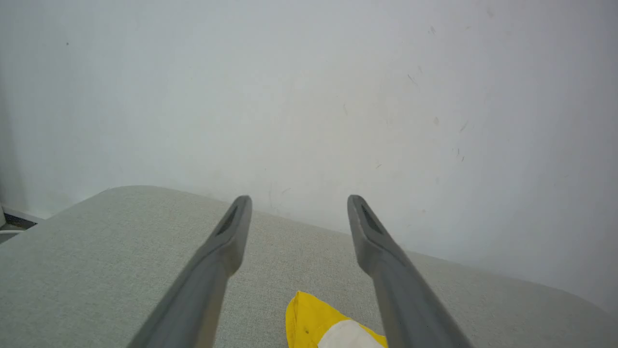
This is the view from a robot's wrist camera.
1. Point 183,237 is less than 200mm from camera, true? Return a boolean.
False
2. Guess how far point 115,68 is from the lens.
54.4cm
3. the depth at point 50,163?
64.3cm
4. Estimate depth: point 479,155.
55.0cm
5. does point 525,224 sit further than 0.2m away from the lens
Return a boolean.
True
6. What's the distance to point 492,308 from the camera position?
35.3cm
